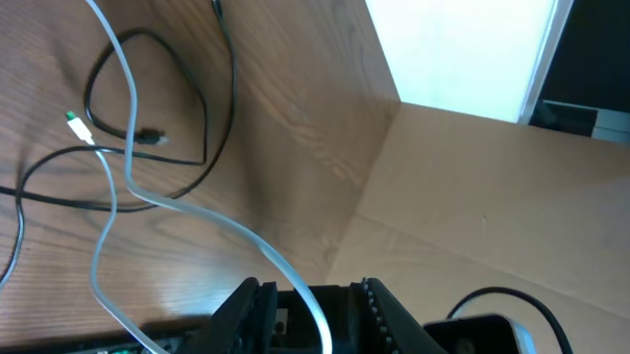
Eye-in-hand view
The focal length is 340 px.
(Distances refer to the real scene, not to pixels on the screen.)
The segment joining the point at x=421, y=295 and the point at x=470, y=119 has a length of 540 mm.
The z-distance from the camera to the point at x=348, y=97 is 811 mm.
The point at x=291, y=30 and the point at x=559, y=184 sit about 792 mm from each other.
From where the picture was taken, the point at x=162, y=250 is about 477 mm away.
The point at x=559, y=184 is at a depth of 878 mm.
The point at x=470, y=119 is at a depth of 1023 mm.
The point at x=507, y=23 sits 641 mm from the camera.
Between the point at x=162, y=250 and the point at x=507, y=23, the distance is 724 mm.
